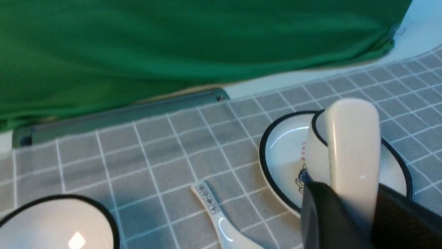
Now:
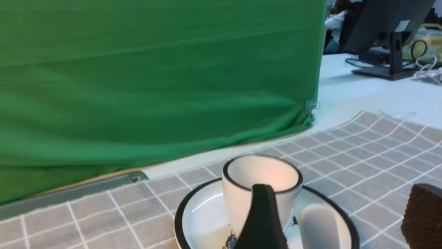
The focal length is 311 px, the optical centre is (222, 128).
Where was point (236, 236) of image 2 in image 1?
[308, 171]
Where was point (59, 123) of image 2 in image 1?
[160, 43]
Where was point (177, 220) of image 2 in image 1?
[261, 151]
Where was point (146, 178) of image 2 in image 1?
[227, 98]
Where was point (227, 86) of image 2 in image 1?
[317, 9]
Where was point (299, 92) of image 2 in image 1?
[388, 16]
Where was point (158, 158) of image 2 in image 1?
[238, 77]
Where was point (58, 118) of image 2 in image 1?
[159, 38]
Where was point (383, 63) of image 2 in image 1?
out of view
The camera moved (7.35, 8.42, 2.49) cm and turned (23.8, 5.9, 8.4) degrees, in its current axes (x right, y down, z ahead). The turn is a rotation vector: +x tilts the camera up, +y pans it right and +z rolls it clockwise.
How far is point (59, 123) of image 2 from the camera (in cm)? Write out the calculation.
Match in image 1: (160, 43)
Lens distortion: small
Without the rotation = (160, 43) rotated by (-23.8, -5.9, -8.4) degrees = (125, 186)
Parallax in x = 125 - 59 = 66 px
Pixels from centre = 125 - 222 = -97 px
Depth = (focal length · move right - pixels from centre · move ahead) / parallax = (311 · 7.35 - (-97) · 2.49) / 66 = (2285.85 - (-241.53)) / 66 = 2527.38 / 66 = 38.3 cm
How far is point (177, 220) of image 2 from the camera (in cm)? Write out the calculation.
Match in image 1: (261, 151)
Lens distortion: small
Without the rotation = (261, 151) rotated by (-23.8, -5.9, -8.4) degrees = (245, 288)
Parallax in x = 245 - 177 = 68 px
Pixels from centre = 245 - 222 = 23 px
Depth = (focal length · move right - pixels from centre · move ahead) / parallax = (311 · 7.35 - 23 · 2.49) / 68 = (2285.85 - 57.27) / 68 = 2228.58 / 68 = 32.8 cm
